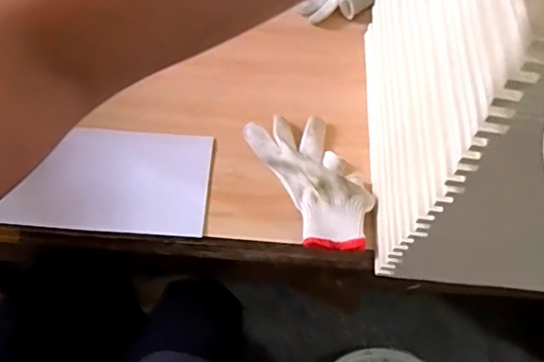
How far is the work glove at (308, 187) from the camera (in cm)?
59.7
